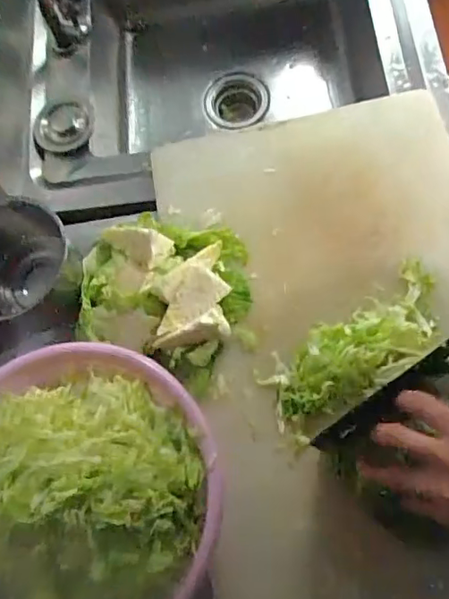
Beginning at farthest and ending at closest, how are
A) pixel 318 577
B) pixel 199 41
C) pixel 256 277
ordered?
pixel 199 41 > pixel 256 277 > pixel 318 577

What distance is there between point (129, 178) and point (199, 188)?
4.08 inches

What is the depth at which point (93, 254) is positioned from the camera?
0.63m

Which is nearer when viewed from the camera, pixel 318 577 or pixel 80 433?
pixel 80 433

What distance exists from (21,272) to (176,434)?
0.28 m

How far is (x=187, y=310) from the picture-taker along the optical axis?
574 millimetres

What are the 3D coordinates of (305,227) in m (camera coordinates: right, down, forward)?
(0.092, -0.083, 0.623)

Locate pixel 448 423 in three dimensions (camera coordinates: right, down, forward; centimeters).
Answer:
(17.2, 9.4, 43.2)

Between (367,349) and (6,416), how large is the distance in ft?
1.10

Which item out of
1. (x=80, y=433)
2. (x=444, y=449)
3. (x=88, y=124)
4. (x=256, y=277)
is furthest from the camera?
(x=88, y=124)

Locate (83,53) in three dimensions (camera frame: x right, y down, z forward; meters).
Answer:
(-0.191, -0.334, 0.720)

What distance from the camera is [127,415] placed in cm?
49.5

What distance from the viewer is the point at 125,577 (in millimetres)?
447

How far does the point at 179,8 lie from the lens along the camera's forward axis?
90.6 cm

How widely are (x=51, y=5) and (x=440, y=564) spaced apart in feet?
2.47

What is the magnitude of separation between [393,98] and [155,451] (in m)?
0.47

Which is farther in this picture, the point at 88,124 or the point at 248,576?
the point at 88,124

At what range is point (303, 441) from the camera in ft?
1.82

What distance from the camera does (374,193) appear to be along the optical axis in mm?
626

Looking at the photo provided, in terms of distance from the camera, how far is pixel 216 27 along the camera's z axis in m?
0.95

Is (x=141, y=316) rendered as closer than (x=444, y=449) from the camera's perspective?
No

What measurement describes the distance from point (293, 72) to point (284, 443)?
2.066 ft

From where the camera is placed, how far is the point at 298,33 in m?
0.97
